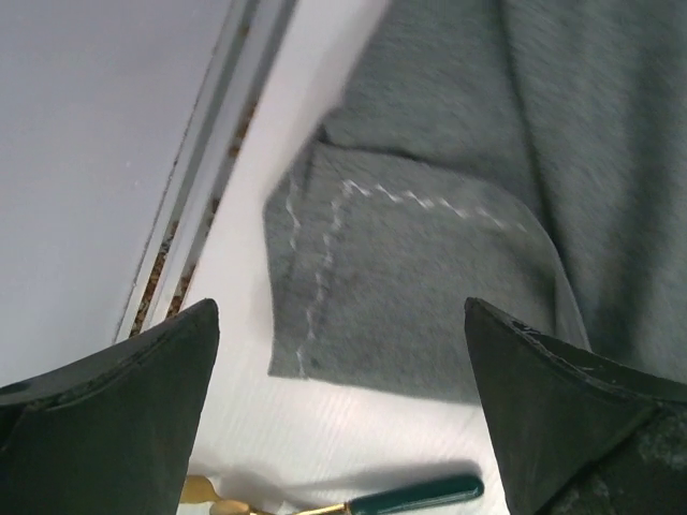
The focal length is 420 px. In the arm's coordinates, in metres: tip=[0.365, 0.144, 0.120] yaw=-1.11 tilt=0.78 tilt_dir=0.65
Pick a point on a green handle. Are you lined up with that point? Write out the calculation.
Green handle: at (413, 496)
Where the gripper would land if it went straight down: (374, 271)
Error right in the picture ≈ 0.025 m
Error up in the picture ≈ -0.141 m
Picture right, in the arm's axes = (cos(yaw), sin(yaw)) = (cos(-1.11), sin(-1.11)) = (0.445, -0.896)
Picture up, in the arm's axes = (-sin(yaw), cos(yaw)) = (0.896, 0.445)
Move = error right × picture right + error up × picture up = 0.025 × (0.445, -0.896) + (-0.141) × (0.896, 0.445) = (-0.115, -0.085) m
New position = tip + move = (0.365, 0.144) + (-0.115, -0.085) = (0.250, 0.059) m
Distance to move = √((-0.115)² + (-0.085)²) = 0.143 m
Lined up (within 0.02 m)? 0.143 ≥ 0.02, so no
